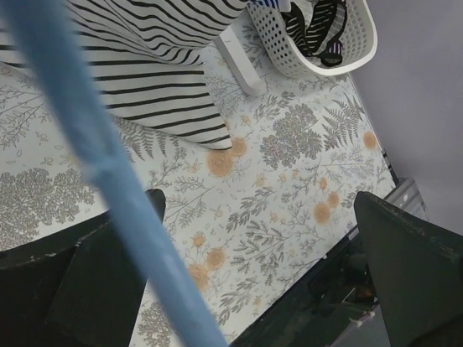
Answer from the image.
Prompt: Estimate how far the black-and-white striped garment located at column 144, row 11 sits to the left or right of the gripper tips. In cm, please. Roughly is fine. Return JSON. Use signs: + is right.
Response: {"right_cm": -10}

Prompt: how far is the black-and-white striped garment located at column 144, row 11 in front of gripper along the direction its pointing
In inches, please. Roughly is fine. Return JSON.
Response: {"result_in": 8}

